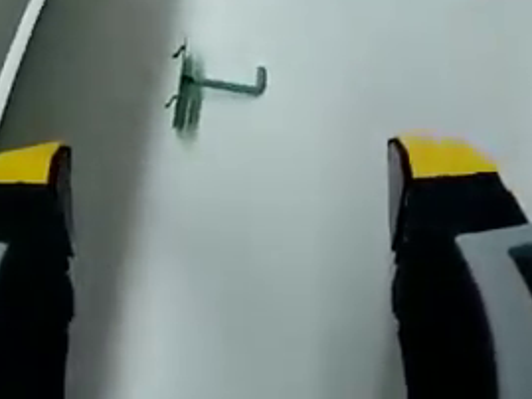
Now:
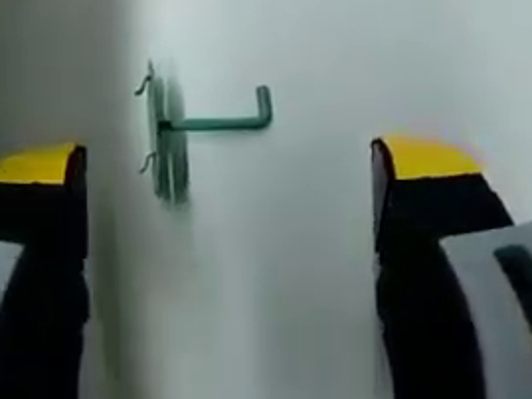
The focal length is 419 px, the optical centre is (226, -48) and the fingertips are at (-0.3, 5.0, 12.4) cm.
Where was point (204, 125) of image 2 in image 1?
[217, 84]
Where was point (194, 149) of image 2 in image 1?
[207, 101]
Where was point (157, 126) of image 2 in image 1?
[182, 78]
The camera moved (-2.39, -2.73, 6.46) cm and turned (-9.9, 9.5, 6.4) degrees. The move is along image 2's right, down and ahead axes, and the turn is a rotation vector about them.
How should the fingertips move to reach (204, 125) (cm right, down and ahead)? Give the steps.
Match in image 1: (217, 84)
Lens distortion: noticeable, but triangulation still works here
Without the rotation = (217, 84) rotated by (9.9, -9.5, -6.4) degrees = (159, 13)
Disparity in y = 13 - 125 = -112 px
Pixels from centre = 13 - (-48) = 61 px
Depth = (focal length * move down - pixels from centre * move ahead) / disparity = (419 * (-2.73) - 61 * 6.46) / (-112) = (-1143.87 - 394.06) / (-112) = -1537.93 / (-112) = 13.7 cm
Right of the camera ~ -0.8 cm
Down from the camera ~ 6.0 cm
From the fingertips = (right, down, depth) - fingertips = (-0.8, 6.0, 13.7) - (-0.3, 5.0, 12.4) = (-0.5, 1.0, 1.3) cm
Between the fingers? maybe
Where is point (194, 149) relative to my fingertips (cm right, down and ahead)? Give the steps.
Match in image 1: (207, 101)
Lens distortion: noticeable, but triangulation still works here
Without the rotation = (207, 101) rotated by (9.9, -9.5, -6.4) degrees = (151, 30)
Disparity in y = 30 - 149 = -119 px
Pixels from centre = 30 - (-48) = 78 px
Depth = (focal length * move down - pixels from centre * move ahead) / disparity = (419 * (-2.73) - 78 * 6.46) / (-119) = (-1143.87 - 503.88) / (-119) = -1647.75 / (-119) = 13.8 cm
Right of the camera ~ -1.1 cm
Down from the camera ~ 7.0 cm
From the fingertips = (right, down, depth) - fingertips = (-1.1, 7.0, 13.8) - (-0.3, 5.0, 12.4) = (-0.8, 2.0, 1.4) cm
Between the fingers? no
